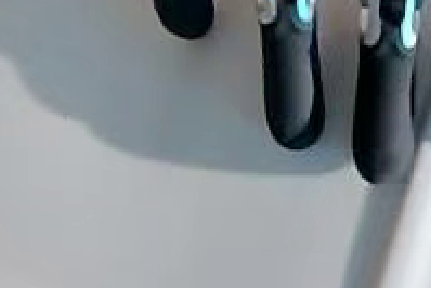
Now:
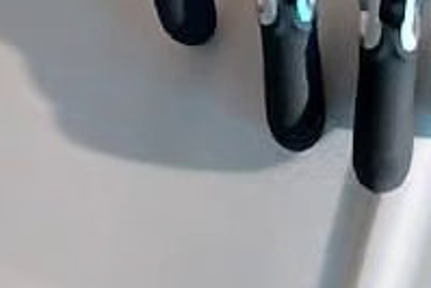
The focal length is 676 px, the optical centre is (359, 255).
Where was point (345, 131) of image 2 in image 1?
moved
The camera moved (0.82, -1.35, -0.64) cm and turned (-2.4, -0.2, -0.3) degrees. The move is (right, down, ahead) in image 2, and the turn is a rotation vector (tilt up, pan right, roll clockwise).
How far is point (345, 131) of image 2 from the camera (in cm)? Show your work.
In image 1: it moved, so can't triangulate
Depth ≈ 13.7 cm
